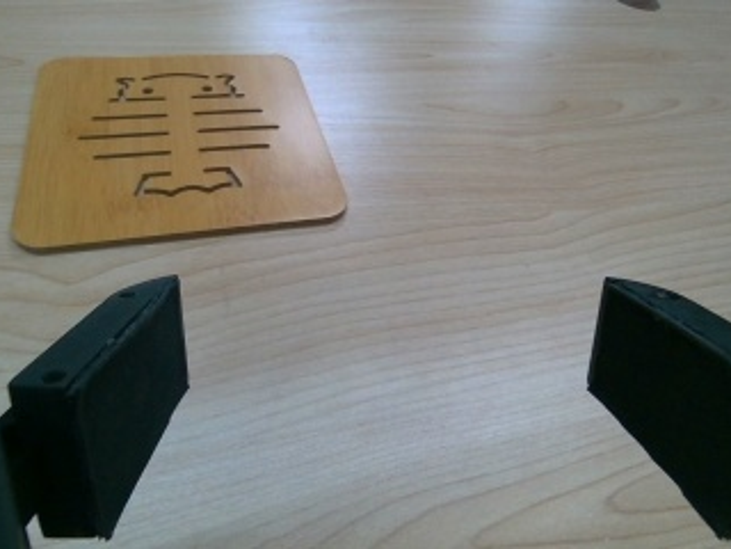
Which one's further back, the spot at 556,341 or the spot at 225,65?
The spot at 225,65
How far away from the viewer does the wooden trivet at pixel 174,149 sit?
23.3 centimeters
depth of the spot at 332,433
16.4 centimeters
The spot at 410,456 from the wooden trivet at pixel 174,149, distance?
17.5 centimeters
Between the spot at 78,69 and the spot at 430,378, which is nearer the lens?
The spot at 430,378
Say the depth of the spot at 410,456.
16.4 centimeters
